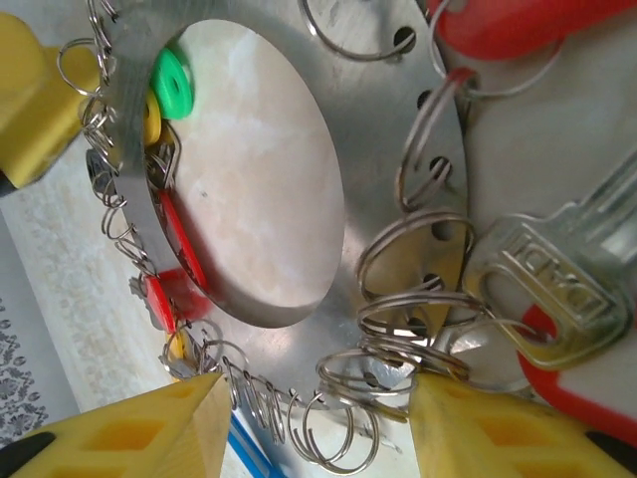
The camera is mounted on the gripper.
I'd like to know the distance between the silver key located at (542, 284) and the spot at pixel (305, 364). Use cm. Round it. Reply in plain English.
7cm
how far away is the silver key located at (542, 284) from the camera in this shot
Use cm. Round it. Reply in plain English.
Somewhere near 7cm.
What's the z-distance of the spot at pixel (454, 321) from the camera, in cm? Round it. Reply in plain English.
I'd say 8cm.
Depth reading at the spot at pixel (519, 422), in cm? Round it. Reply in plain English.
The spot at pixel (519, 422) sits about 7cm away.
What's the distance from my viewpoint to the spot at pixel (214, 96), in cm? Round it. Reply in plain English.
The spot at pixel (214, 96) sits about 12cm away.
